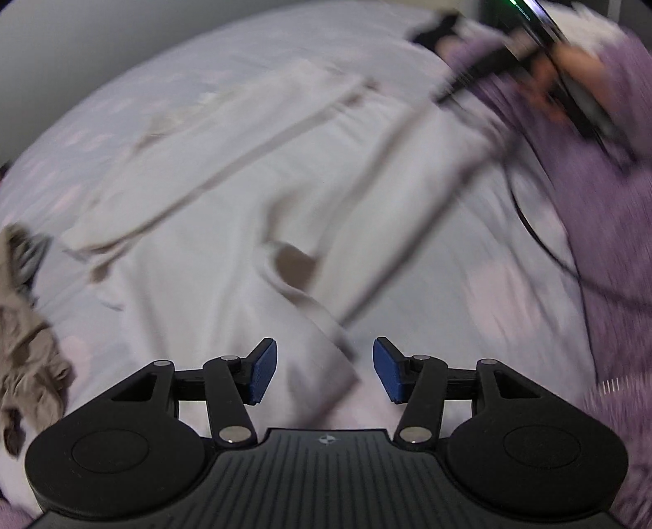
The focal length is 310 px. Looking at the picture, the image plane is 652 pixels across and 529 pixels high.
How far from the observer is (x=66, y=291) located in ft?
0.901

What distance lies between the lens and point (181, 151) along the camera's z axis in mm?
371

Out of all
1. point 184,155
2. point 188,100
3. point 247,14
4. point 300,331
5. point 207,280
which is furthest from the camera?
point 247,14

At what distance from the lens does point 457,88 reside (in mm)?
256

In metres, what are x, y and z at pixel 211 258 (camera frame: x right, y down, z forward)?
(-0.103, -0.006, 0.264)

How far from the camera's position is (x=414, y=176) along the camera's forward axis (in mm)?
296

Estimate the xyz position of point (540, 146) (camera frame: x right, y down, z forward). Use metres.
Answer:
(0.255, -0.142, 0.280)

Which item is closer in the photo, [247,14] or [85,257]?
[85,257]

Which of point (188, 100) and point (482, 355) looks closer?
point (482, 355)

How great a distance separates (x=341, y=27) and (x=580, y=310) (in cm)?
86.3

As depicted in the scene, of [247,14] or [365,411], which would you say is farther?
[247,14]

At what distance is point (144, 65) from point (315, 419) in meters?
1.302

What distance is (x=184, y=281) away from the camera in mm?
254

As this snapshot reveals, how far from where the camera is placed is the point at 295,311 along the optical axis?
0.749 ft

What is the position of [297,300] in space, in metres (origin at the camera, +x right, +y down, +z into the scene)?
(-0.022, 0.027, 0.232)

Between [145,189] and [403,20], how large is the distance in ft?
2.899

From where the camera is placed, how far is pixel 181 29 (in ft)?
3.482

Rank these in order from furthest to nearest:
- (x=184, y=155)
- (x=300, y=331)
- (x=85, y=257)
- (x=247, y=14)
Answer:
(x=247, y=14) → (x=184, y=155) → (x=85, y=257) → (x=300, y=331)

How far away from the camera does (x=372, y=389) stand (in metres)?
0.194

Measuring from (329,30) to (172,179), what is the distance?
2.150 ft

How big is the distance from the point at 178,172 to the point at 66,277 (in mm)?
202

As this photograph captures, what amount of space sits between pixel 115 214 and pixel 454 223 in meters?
0.385

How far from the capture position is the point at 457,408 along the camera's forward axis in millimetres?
177
